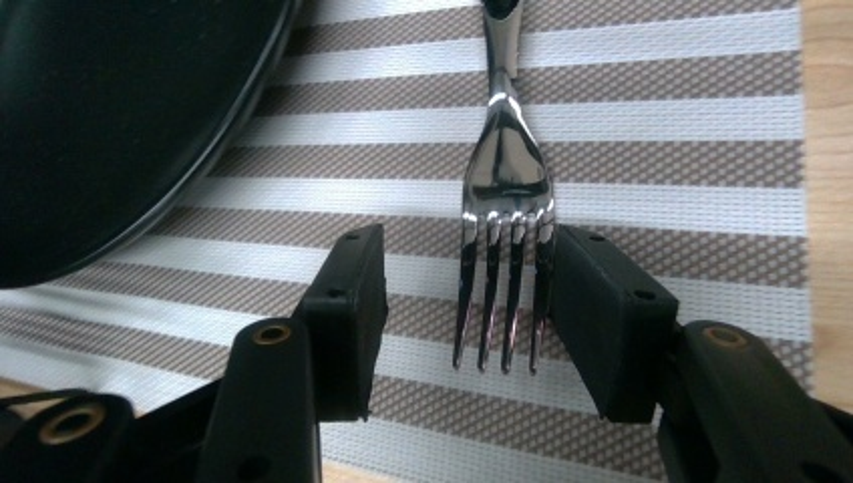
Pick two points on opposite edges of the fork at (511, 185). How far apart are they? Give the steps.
Real size ≈ 2.1 cm
Opposite edges: (463, 183), (552, 188)
Size in the image = √((552 - 463)² + (188 - 183)²) = 89 px
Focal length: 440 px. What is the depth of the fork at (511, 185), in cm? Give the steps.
Distance from the camera = focal length × real size / size in the image = 440 × 2.1 / 89 = 10.4 cm
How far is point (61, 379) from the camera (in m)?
0.161
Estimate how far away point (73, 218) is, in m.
0.154
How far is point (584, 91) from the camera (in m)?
0.117
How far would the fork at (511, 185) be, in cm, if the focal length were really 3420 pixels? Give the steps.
Distance from the camera = focal length × real size / size in the image = 3420 × 2.1 / 89 = 80.7 cm
